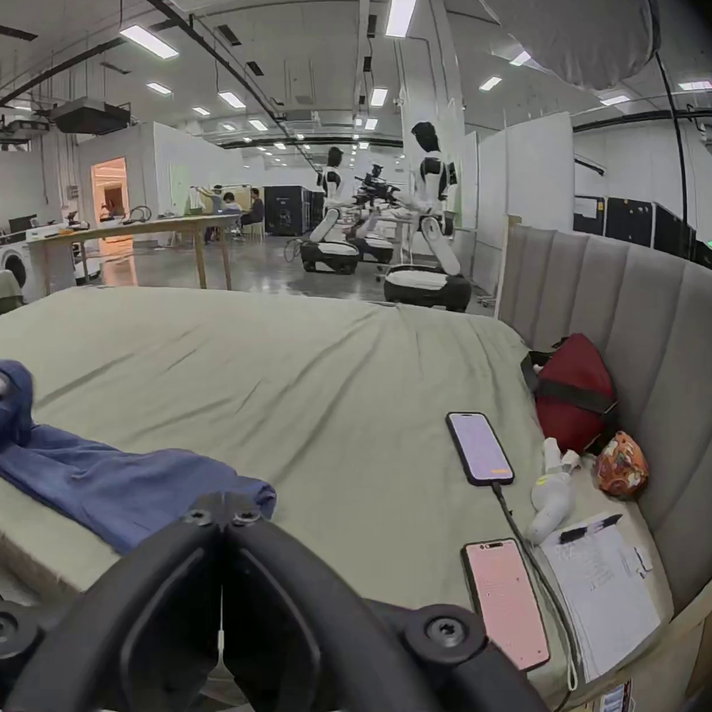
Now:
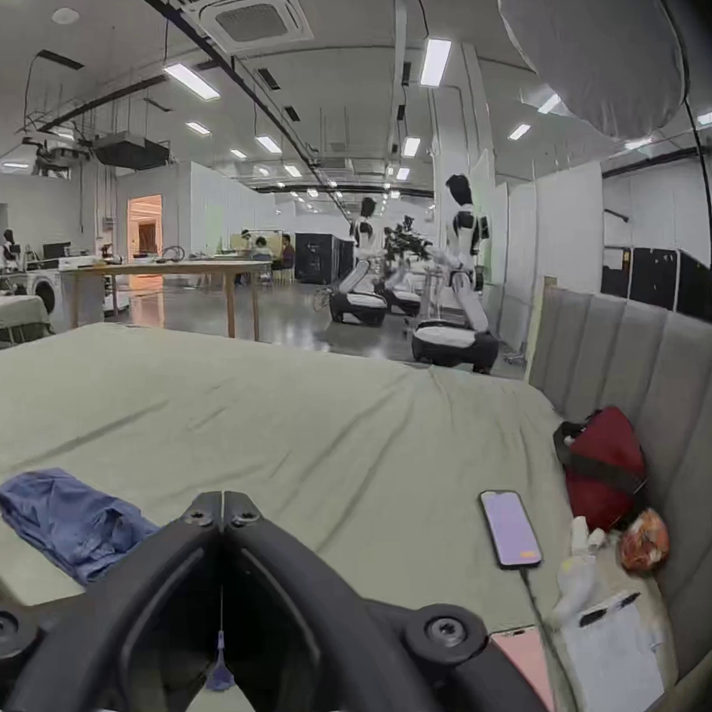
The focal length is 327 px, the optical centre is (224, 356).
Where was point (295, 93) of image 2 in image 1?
[257, 48]
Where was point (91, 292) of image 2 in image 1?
[61, 261]
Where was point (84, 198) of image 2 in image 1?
[46, 168]
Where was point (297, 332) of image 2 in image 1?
[271, 283]
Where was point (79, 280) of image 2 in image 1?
[48, 250]
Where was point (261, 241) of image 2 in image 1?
[229, 196]
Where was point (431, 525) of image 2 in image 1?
[398, 443]
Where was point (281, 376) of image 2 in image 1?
[250, 319]
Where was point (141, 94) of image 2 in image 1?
[97, 58]
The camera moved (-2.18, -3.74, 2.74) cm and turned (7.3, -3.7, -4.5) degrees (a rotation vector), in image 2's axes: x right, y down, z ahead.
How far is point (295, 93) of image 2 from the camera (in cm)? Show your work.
Same point in image 1: (257, 48)
Lens distortion: too large to triangulate
Depth ~ 634.7 cm
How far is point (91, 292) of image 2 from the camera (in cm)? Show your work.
Same point in image 1: (61, 261)
Lens distortion: too large to triangulate
Depth ~ 307.0 cm
